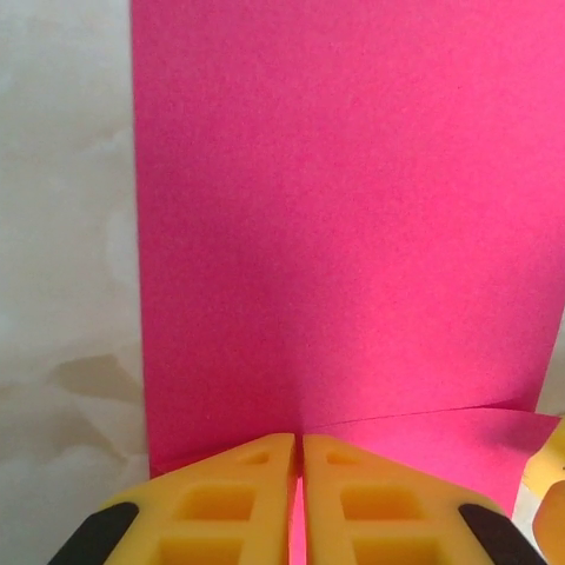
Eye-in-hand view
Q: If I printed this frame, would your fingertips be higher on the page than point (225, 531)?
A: Yes.
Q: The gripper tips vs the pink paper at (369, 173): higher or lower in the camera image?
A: The gripper tips are lower in the camera image.
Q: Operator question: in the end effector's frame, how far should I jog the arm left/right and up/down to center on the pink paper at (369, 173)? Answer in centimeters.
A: Go 1.2cm to the right and 5.4cm up.
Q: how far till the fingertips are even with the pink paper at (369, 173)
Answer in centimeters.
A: About 1.3cm, forward only.
